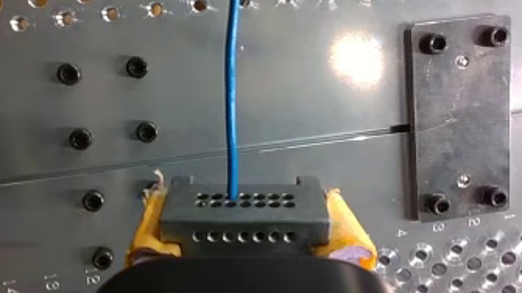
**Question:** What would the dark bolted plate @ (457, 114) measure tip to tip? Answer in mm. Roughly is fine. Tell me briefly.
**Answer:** Somewhere around 100 mm.

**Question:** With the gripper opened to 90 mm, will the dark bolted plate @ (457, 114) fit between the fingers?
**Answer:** yes

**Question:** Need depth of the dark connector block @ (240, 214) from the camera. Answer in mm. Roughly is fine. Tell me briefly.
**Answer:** 114 mm.

